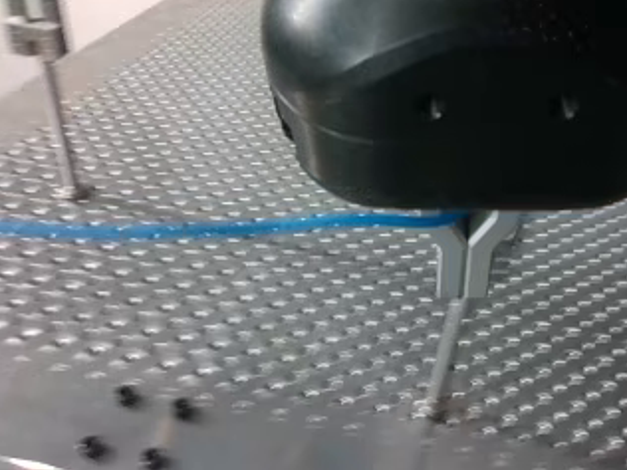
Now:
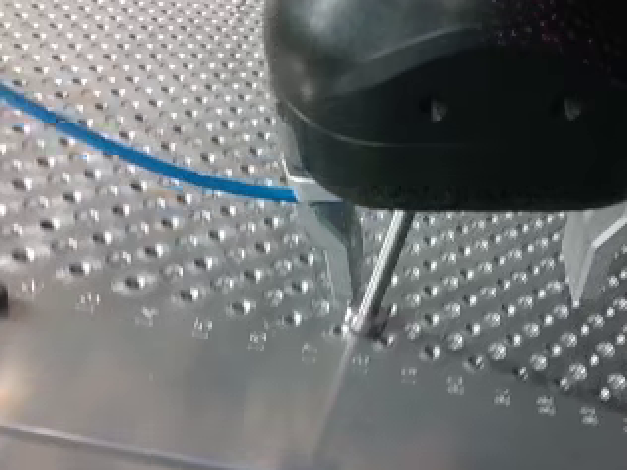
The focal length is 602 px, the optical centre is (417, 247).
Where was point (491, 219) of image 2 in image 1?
[548, 296]
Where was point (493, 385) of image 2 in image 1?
[534, 459]
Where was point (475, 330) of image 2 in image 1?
[524, 408]
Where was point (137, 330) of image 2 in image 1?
[274, 426]
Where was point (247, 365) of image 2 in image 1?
[346, 450]
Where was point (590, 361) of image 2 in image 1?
[622, 432]
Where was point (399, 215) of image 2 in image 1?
[447, 339]
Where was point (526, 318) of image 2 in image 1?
[571, 394]
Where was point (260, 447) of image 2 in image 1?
out of view
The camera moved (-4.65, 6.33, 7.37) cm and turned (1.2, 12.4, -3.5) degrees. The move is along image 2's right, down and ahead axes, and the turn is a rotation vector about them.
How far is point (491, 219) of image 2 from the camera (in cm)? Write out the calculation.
Same point in image 1: (548, 296)
Lens distortion: small
Without the rotation = (548, 296) rotated by (-1.2, -12.4, 3.5) degrees = (412, 311)
Parallax in y = 311 - 219 = 92 px
Pixels from centre = 311 - 247 = 64 px
Depth = (focal length * move down - pixels from centre * move ahead) / parallax = (602 * 6.33 - 64 * 7.37) / 92 = (3810.66 - 471.68) / 92 = 3338.98 / 92 = 36.3 cm
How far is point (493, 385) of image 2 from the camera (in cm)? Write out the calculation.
Same point in image 1: (534, 459)
Lens distortion: small
Without the rotation = (534, 459) rotated by (-1.2, -12.4, 3.5) degrees = (389, 473)
Parallax in x = 389 - 493 = -104 px
Pixels from centre = 389 - 417 = -28 px
Depth = (focal length * move right - pixels from centre * move ahead) / parallax = (602 * (-4.65) - (-28) * 7.37) / (-104) = (-2799.3 - (-206.36)) / (-104) = -2592.94 / (-104) = 24.9 cm
